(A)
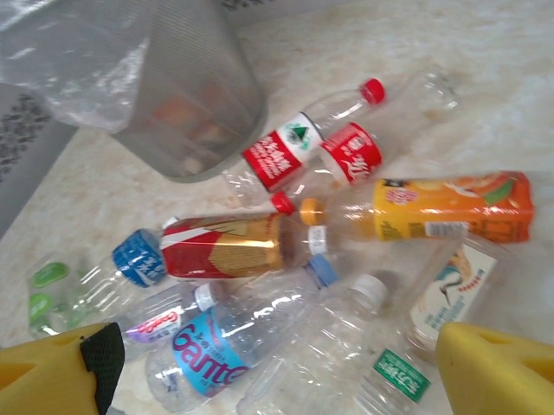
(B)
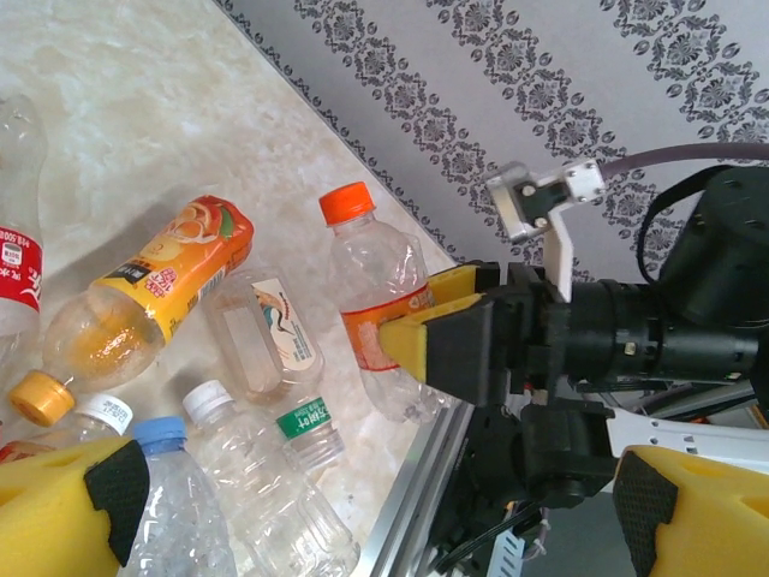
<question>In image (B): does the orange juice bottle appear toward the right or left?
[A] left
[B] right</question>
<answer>A</answer>
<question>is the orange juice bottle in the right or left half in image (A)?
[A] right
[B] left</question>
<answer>A</answer>
